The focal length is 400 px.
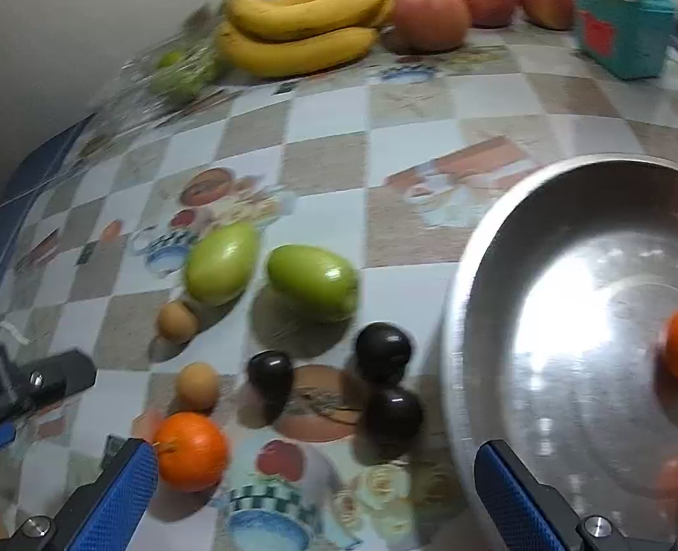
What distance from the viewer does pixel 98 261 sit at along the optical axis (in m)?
0.31

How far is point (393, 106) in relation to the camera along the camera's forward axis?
0.29 meters

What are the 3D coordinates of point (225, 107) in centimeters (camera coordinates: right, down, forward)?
(-11.1, -17.4, 36.9)

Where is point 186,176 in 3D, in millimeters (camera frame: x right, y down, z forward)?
(-131, -89, 325)

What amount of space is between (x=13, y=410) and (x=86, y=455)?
154 millimetres

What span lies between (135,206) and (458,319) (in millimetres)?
302

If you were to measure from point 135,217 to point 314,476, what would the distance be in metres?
0.27

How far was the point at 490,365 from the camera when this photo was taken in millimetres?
162

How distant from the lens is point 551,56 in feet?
0.95

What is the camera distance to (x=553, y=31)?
0.32 metres

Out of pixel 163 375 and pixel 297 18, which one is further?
pixel 297 18

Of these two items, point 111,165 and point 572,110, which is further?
point 111,165

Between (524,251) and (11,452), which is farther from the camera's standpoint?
(11,452)

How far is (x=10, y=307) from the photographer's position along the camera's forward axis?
33.3 centimetres

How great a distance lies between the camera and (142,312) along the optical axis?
0.26 m

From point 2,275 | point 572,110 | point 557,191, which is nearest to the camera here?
point 557,191

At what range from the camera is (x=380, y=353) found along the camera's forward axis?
0.17 metres

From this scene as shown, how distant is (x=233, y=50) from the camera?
14.31 inches

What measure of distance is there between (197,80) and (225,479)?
1.313 feet

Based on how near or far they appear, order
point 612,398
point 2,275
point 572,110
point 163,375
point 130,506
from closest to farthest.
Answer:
point 130,506, point 612,398, point 163,375, point 572,110, point 2,275

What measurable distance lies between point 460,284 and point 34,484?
0.32 m

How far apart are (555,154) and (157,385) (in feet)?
0.96

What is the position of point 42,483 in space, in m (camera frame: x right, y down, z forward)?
(-0.220, 0.146, 0.204)
